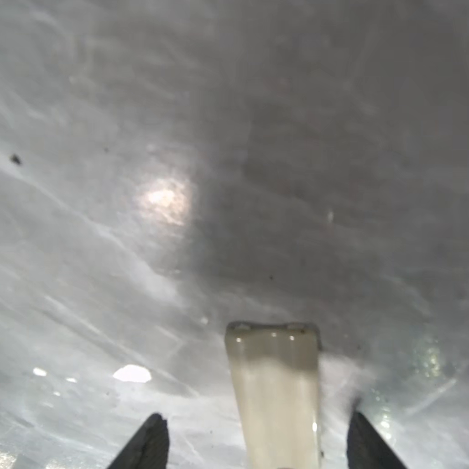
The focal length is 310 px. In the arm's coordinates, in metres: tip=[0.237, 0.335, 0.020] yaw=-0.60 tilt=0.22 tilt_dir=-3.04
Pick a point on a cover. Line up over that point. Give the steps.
Cover: pixel (277, 397)
Spot straight below the gripper: (251, 427)
Gap right in the image ≈ 0.007 m
Gap up in the image ≈ 0.013 m
Image right, in the arm's axes = (cos(yaw), sin(yaw)) = (cos(-0.60), sin(-0.60)) = (0.825, -0.565)
Image up, in the arm's axes = (-sin(yaw), cos(yaw)) = (0.565, 0.825)
Move = gap right × image right + gap up × image up = 0.007 × (0.825, -0.565) + 0.013 × (0.565, 0.825) = (0.013, 0.007) m
Goal = tip + move = (0.237, 0.335) + (0.013, 0.007) = (0.250, 0.342) m
Distance to move = √(0.013² + 0.007²) = 0.015 m
Lined up before the move (within 0.02 m)? 0.015 < 0.02, so yes
